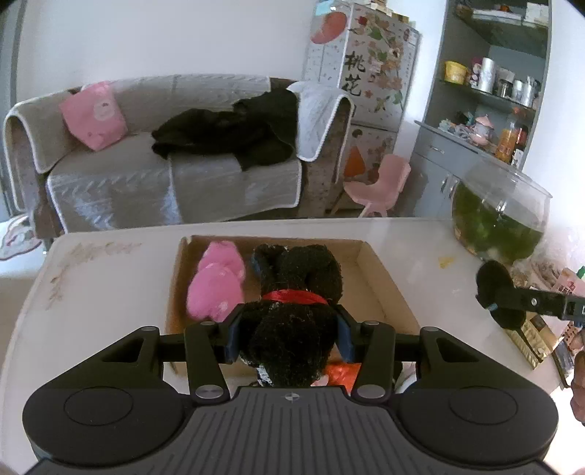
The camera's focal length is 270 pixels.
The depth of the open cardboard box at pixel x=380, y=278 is 447 millimeters.
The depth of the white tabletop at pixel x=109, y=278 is 393 millimeters.
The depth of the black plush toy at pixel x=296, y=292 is 135 millimeters.
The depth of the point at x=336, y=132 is 1184 millimeters.
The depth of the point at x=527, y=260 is 549 millimeters.
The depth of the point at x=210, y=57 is 1323 millimeters.
